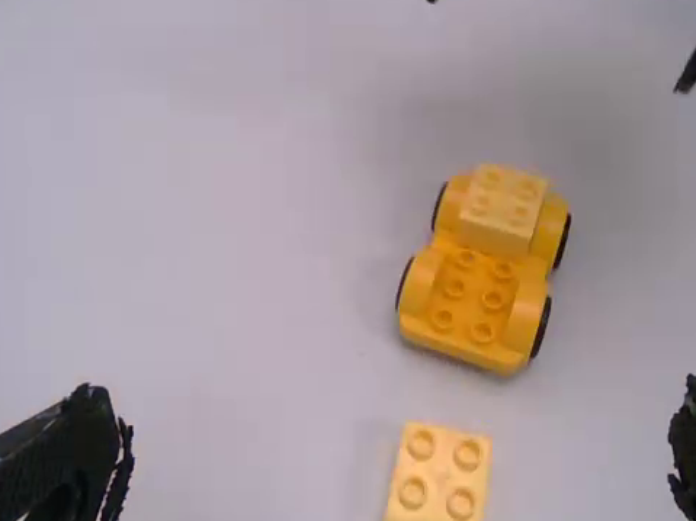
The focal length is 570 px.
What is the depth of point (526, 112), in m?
0.34
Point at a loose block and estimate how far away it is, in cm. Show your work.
Position in the image: (436, 494)
Edge pixels: (390, 489), (485, 499)
Span in the image = sqrt((485 - 390)^2 + (499 - 489)^2) = 96 px
Actual span: about 3.1 cm
Distance from the camera = focal length * actual span / span in the image = 570 * 3.1 / 96 = 18.4 cm
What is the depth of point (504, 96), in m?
0.35
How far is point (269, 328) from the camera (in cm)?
24.7
